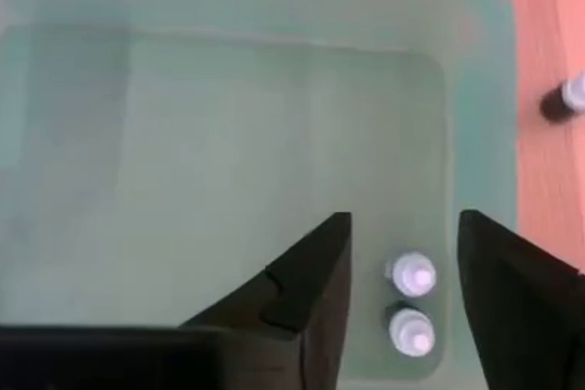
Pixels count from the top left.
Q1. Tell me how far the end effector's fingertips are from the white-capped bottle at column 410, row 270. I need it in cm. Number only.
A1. 12.0

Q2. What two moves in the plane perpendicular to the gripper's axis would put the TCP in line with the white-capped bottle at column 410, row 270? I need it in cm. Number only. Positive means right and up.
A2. [1.1, -7.3]

